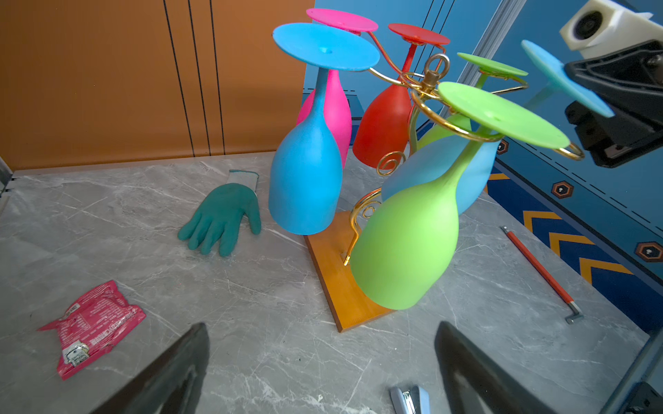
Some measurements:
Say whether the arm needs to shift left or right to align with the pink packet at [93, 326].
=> Left.
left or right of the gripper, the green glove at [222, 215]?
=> Left.
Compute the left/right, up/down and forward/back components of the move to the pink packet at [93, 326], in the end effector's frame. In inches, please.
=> 11.4 in left / 6.9 in down / 5.5 in forward.
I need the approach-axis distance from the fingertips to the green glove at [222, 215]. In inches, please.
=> ~13.0 in.
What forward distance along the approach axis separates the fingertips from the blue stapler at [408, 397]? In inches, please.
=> ~4.2 in.
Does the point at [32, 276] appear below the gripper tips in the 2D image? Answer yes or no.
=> No.
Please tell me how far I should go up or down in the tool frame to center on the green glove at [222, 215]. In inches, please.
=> 5.2 in down.
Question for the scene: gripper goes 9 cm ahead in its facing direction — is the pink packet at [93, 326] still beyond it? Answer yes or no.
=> Yes.
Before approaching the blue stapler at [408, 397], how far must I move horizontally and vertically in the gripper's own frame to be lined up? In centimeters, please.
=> 11.7 cm right / 27.1 cm down.
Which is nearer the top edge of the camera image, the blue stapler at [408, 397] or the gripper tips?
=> The gripper tips.
